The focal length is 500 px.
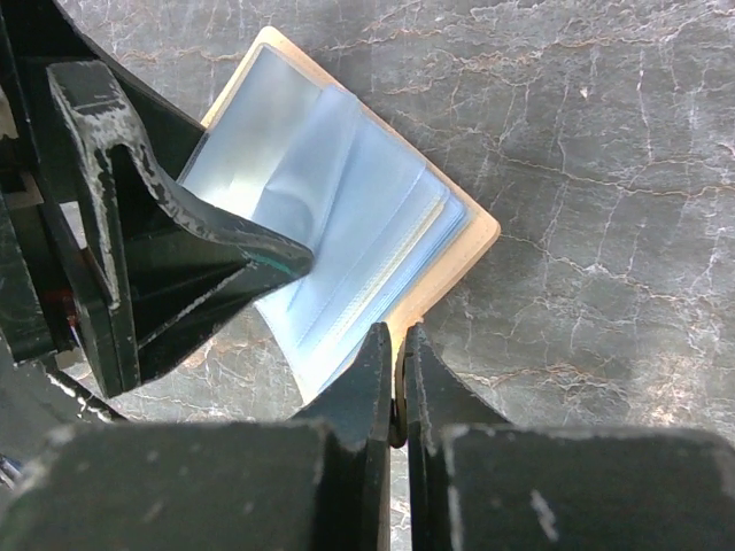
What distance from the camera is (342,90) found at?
0.21 metres

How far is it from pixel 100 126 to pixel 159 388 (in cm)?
20.9

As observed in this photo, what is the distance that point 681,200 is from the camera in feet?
0.54

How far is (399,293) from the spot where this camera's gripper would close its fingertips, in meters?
0.03

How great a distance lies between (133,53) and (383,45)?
165 millimetres

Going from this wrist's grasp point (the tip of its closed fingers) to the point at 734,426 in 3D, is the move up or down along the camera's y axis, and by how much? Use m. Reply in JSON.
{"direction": "down", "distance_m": 0.033}

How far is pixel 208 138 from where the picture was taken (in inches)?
8.54

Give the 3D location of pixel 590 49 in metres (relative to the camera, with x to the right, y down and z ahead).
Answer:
(0.086, -0.086, 0.183)

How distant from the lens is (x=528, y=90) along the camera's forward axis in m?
0.19

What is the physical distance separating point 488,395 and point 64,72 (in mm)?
165

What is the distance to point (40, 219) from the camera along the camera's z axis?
13.9 cm

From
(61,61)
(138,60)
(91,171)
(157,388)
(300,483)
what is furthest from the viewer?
(138,60)

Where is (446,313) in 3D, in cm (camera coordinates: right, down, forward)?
(3.3, 1.6, 20.2)

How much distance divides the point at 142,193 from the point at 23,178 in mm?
44

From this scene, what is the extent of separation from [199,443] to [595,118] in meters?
0.19

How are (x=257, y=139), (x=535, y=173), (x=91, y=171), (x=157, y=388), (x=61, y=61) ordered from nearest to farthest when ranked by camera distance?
(x=91, y=171) < (x=61, y=61) < (x=535, y=173) < (x=257, y=139) < (x=157, y=388)

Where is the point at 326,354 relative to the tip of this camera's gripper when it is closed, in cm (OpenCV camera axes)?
(-2.5, 1.3, 4.3)

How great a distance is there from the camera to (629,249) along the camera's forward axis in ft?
0.56

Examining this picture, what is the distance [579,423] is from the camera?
17.6 cm

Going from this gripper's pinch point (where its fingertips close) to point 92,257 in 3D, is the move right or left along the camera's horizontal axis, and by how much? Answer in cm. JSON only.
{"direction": "left", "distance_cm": 8.1}

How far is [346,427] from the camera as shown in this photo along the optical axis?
0.249 feet

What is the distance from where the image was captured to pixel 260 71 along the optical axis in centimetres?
20.7

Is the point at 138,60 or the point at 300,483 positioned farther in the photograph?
the point at 138,60

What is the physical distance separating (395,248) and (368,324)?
0.03 meters

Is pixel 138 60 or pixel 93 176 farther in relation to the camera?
pixel 138 60

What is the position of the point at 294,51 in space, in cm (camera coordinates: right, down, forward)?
(-3.2, -10.0, 22.3)

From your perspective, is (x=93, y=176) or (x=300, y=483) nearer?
(x=300, y=483)
